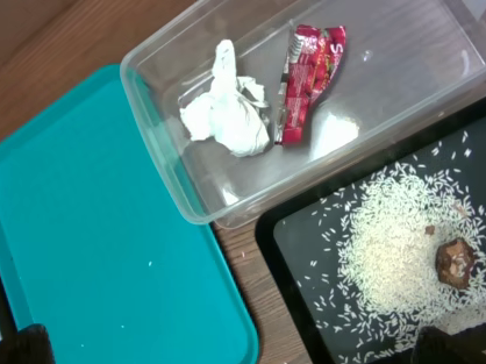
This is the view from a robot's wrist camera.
**Project the fingertip-to-red wrapper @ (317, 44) vector onto the approach axis: how long is it (inches)? Round it. Digits only.**
14

**Before grasping the red wrapper, what lateral and vertical alignment move is needed (inches)? Round it. Digits only. Count right and down as positive.**
(+3, -2)

